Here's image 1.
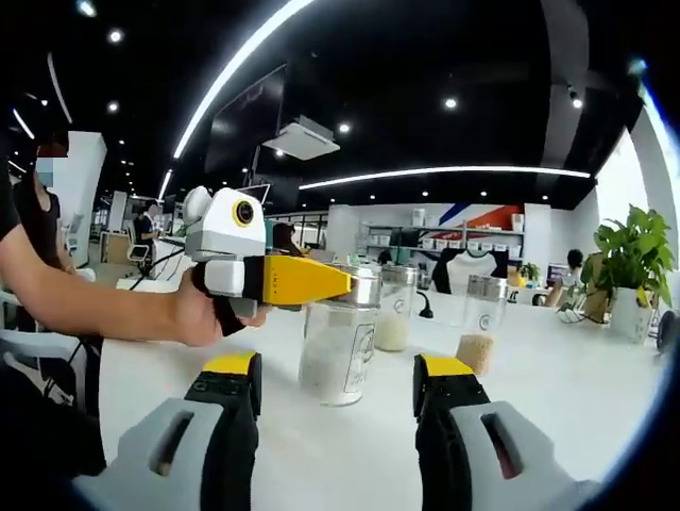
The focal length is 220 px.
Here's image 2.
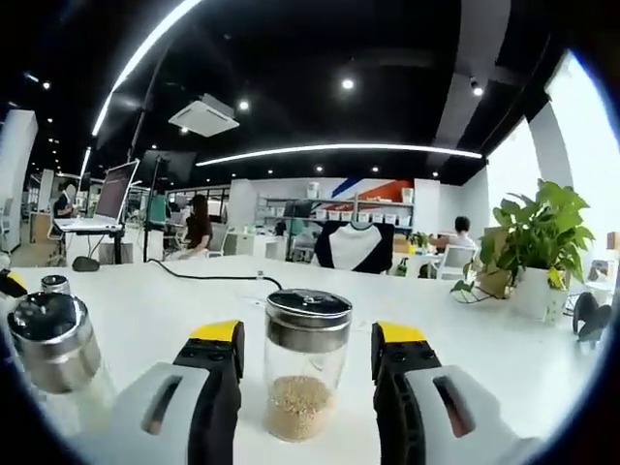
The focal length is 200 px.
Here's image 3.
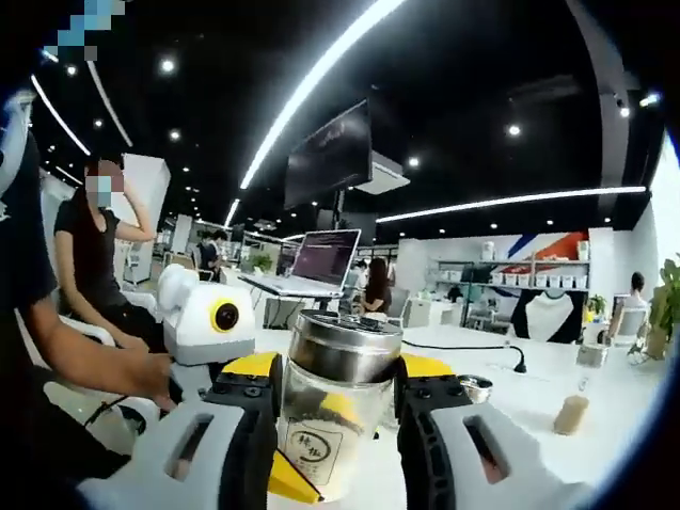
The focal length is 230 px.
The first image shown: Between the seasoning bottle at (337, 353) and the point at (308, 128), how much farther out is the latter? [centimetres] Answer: ~259.6 cm
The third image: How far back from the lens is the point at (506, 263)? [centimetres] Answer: ~403.8 cm
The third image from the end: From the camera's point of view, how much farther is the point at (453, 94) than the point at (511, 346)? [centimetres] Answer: ~167.9 cm
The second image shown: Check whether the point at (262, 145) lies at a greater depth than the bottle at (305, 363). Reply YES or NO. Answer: YES
